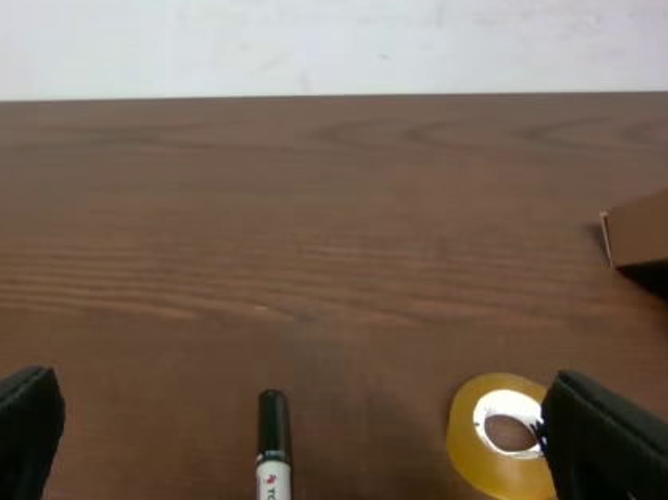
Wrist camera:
Input: To guard the black-capped marker seen at (x=273, y=406) against a sideways collision with the tape roll seen at (x=507, y=473), on which side of the black-capped marker seen at (x=273, y=406) should a bumper go, left or right?
Output: right
Input: Which edge of the tape roll seen at (x=507, y=473), right or left as the camera sees it, should a person grab to hold it at the end nearest the gripper?
Output: left
